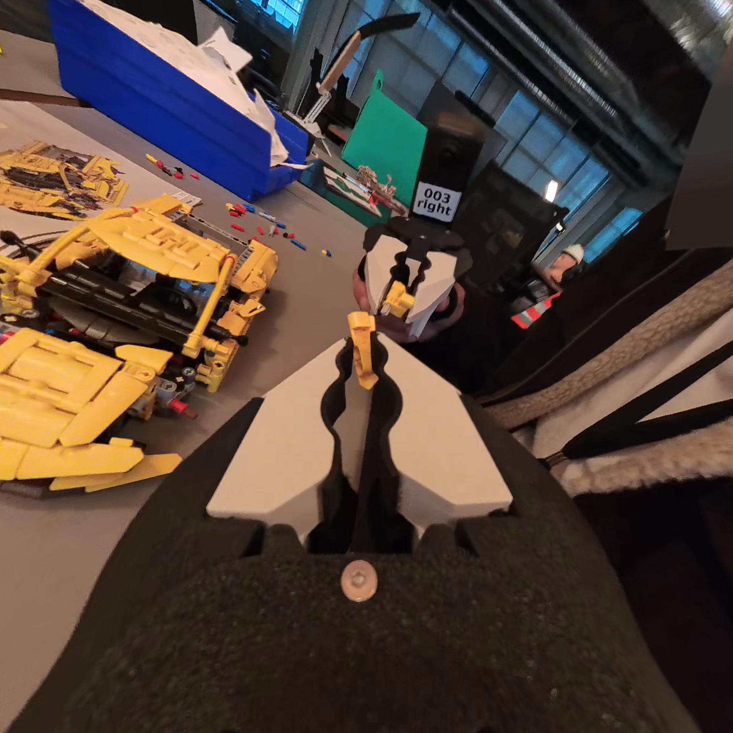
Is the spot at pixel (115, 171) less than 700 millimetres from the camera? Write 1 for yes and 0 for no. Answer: 1
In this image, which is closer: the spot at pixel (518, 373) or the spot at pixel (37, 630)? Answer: the spot at pixel (37, 630)
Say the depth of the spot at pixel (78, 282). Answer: 172 millimetres
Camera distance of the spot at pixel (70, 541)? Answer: 132 millimetres
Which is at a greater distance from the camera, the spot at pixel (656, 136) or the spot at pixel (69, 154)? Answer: the spot at pixel (656, 136)
